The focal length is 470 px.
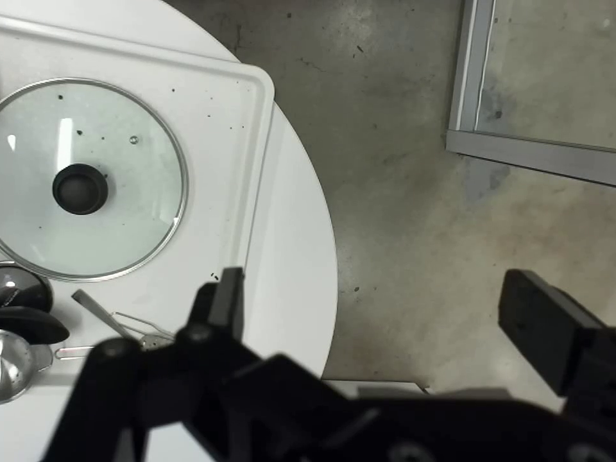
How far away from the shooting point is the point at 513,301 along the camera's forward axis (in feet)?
0.519

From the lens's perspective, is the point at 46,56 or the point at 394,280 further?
the point at 394,280

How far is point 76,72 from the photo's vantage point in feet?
1.693

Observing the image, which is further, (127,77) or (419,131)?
(419,131)

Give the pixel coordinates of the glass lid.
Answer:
(77, 186)

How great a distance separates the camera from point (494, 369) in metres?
1.672

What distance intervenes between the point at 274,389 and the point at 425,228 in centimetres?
139.7

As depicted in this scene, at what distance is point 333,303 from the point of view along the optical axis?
0.668 meters

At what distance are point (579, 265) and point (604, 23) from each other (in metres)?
0.761

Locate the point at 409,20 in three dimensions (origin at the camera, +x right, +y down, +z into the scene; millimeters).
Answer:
(268, -559, 1270)

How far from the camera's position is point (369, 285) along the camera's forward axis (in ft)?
4.705

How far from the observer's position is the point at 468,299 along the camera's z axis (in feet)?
5.106

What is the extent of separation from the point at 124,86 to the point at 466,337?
139.5 centimetres

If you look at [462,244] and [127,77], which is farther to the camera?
[462,244]

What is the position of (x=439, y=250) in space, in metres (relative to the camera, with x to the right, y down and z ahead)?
(0.402, 0.060, 1.473)

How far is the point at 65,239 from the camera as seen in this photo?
0.559m

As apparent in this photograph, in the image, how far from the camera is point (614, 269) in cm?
170.9

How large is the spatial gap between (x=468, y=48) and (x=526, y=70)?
8.58 inches
